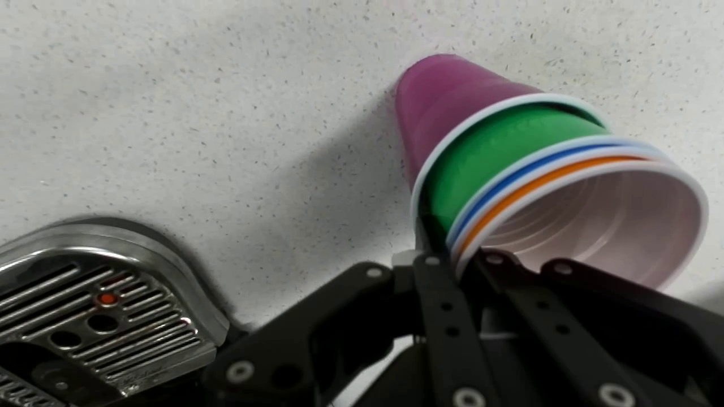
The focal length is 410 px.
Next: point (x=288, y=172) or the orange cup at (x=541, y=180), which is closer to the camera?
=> The orange cup at (x=541, y=180).
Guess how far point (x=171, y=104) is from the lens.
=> 25.5 cm.
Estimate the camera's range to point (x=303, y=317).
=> 10.2 cm.
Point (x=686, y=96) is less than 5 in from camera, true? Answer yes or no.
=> No.
